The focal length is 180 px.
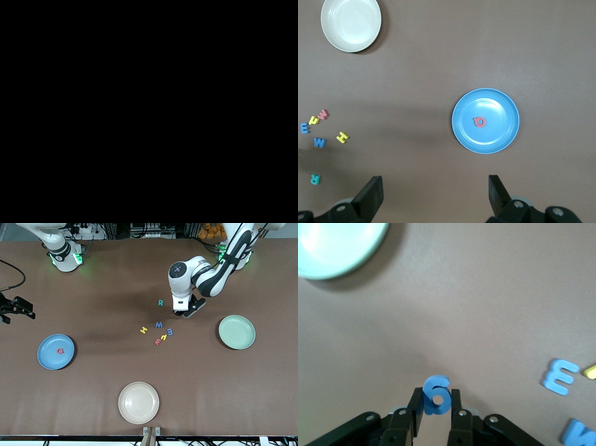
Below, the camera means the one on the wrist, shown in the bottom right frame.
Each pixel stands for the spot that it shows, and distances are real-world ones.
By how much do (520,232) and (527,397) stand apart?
0.194m

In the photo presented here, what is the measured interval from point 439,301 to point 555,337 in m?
0.143

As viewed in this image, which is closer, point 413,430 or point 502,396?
point 413,430

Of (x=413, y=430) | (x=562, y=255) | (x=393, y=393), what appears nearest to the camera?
(x=413, y=430)

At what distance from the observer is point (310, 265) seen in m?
0.252

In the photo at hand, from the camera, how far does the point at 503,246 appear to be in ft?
0.704

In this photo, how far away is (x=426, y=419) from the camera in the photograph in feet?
0.753

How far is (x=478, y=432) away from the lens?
10.6 cm

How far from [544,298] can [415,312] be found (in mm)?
156

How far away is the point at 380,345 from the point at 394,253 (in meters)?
0.124

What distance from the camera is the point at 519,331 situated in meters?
0.211

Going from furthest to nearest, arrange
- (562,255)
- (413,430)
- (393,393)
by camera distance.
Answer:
(393,393), (562,255), (413,430)

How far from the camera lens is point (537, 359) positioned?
207mm

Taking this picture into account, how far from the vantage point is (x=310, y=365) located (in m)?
0.261

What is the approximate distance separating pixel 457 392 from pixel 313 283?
26.3 centimetres

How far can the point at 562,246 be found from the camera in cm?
20.3

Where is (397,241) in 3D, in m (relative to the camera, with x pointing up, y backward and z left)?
(0.127, -0.238, 0.067)

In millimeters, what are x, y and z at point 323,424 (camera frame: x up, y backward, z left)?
(-126, -256, 179)

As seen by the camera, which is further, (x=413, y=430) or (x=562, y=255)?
(x=562, y=255)

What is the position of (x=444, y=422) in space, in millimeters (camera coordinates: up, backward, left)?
(-108, -225, 5)

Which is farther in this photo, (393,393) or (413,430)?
(393,393)

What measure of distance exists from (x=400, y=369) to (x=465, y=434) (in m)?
0.164

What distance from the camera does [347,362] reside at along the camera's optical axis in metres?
0.250
